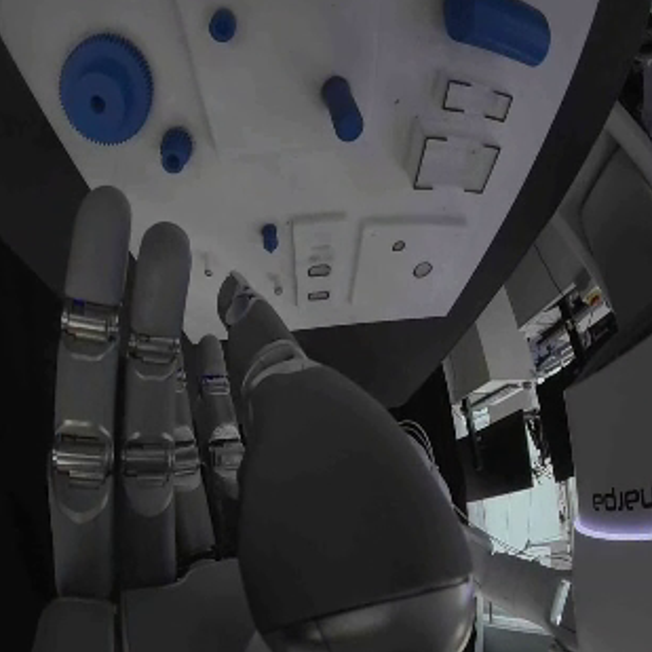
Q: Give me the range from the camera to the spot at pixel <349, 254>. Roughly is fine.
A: Approximately 0.30 meters
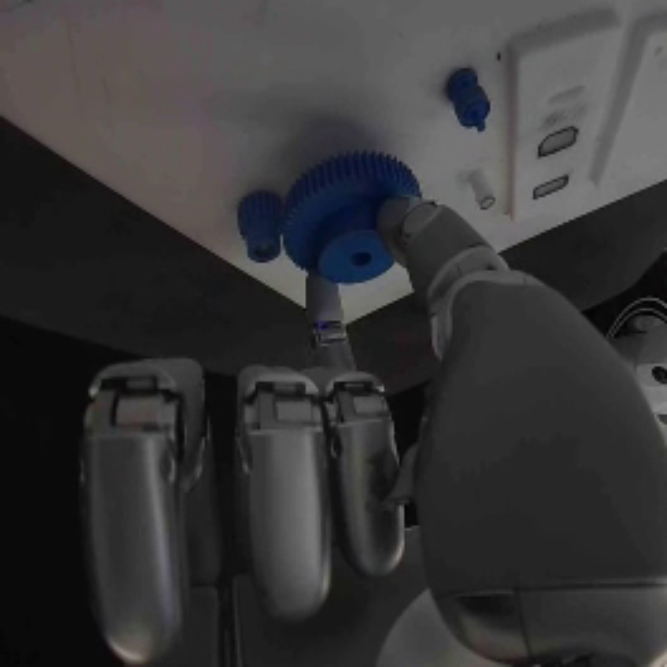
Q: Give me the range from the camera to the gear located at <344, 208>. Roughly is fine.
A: Approximately 0.14 meters
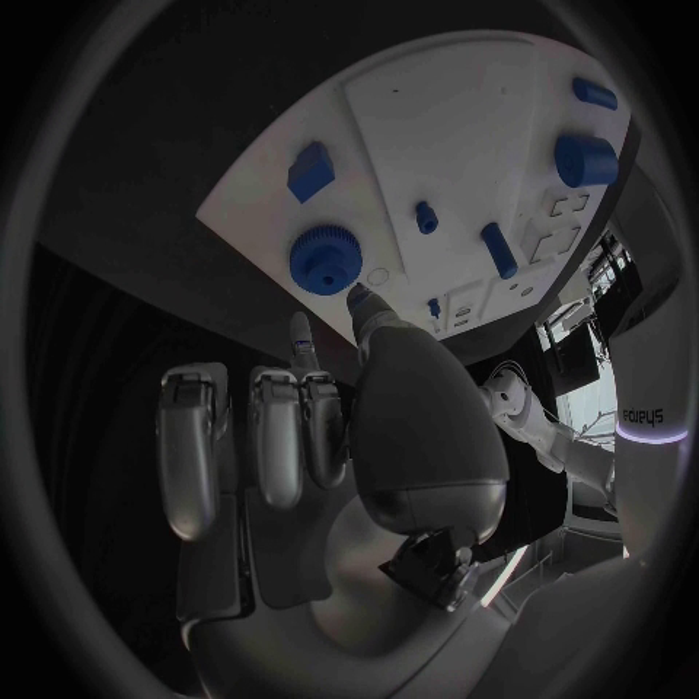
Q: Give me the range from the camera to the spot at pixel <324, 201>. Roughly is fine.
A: Approximately 0.12 meters
